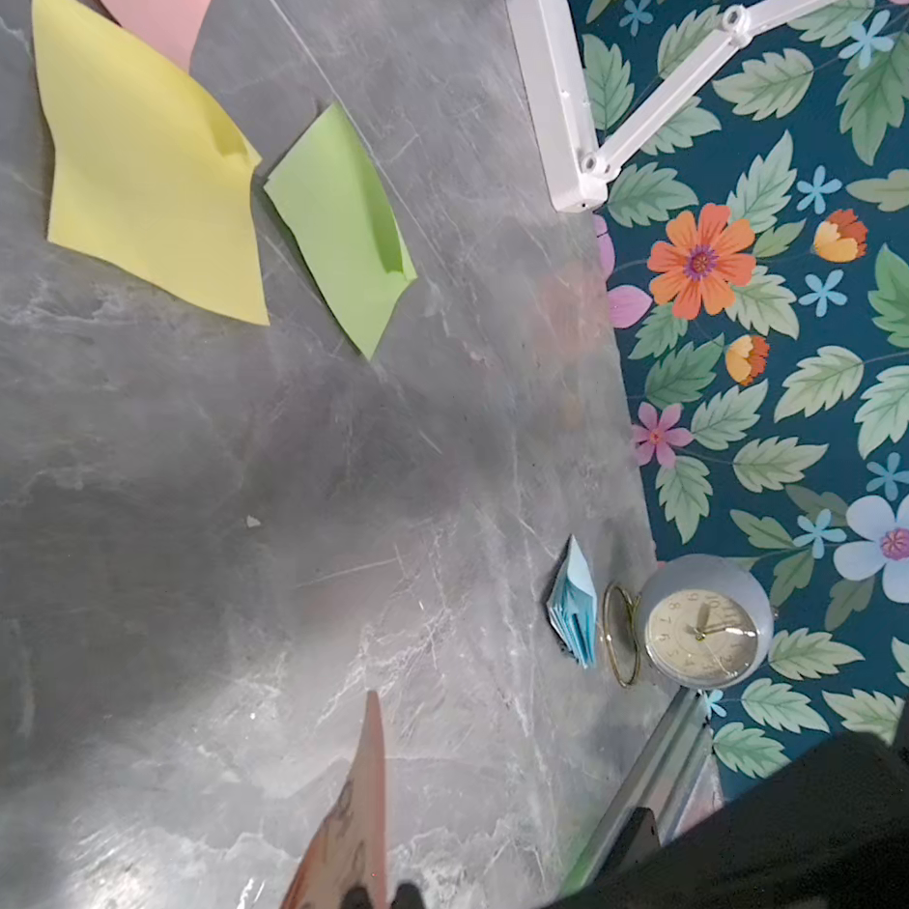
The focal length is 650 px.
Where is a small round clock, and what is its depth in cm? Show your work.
Location: (698, 611)
Endpoints: (658, 668), (751, 576)
Size in the image = sqrt((751 - 658)^2 + (668 - 576)^2) = 131 px
True size ≈ 8.7 cm
Distance = focal length * true size / size in the image = 650 * 8.7 / 131 = 43.2 cm
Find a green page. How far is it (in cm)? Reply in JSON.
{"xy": [325, 189], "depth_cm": 26.8}
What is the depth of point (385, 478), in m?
0.283
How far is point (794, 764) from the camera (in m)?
0.102
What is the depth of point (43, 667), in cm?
16.2
